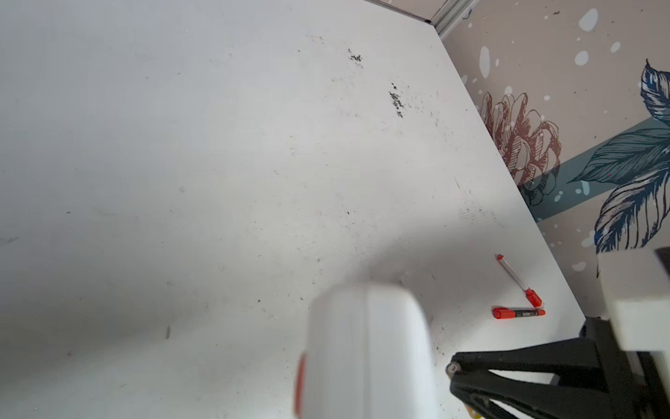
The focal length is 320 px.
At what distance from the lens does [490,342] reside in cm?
41.1

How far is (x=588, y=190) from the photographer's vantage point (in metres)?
0.604

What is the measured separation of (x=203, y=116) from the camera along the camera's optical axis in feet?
1.042

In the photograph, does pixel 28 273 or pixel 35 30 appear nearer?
pixel 28 273

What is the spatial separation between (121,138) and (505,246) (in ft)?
1.789

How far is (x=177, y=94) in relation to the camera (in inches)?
12.27

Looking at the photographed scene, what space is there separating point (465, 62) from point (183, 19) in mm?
648

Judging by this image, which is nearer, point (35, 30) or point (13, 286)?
point (13, 286)

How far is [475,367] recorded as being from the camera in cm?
19.5

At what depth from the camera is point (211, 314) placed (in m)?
0.252

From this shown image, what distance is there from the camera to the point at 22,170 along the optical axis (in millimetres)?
228

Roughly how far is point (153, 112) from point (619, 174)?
747mm

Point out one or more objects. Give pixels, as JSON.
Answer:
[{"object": "blurred remote", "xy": [368, 402]}]

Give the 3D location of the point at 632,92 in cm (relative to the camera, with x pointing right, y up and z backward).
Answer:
(53.1, 19.4, -52.7)

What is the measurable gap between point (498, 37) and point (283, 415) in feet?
2.593

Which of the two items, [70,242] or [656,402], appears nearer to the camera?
[656,402]

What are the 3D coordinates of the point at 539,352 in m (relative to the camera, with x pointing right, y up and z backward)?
(0.123, -0.080, -0.181)

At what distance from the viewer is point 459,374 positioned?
0.196 m
